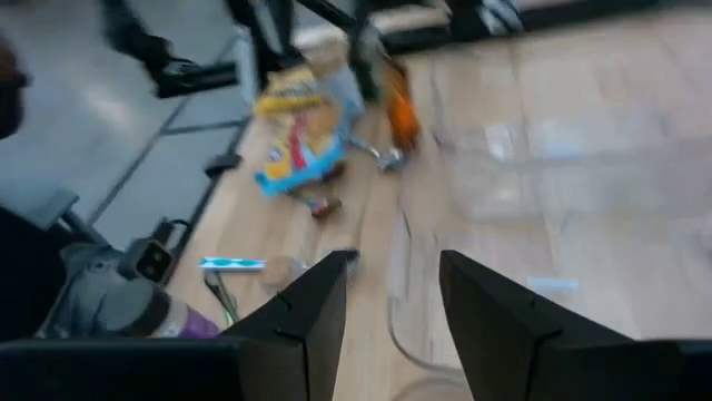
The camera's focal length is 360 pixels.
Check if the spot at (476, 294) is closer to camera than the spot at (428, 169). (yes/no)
Yes.
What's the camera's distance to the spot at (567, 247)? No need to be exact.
I'd say 32 cm.
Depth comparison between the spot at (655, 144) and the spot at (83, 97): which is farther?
Farther: the spot at (83, 97)
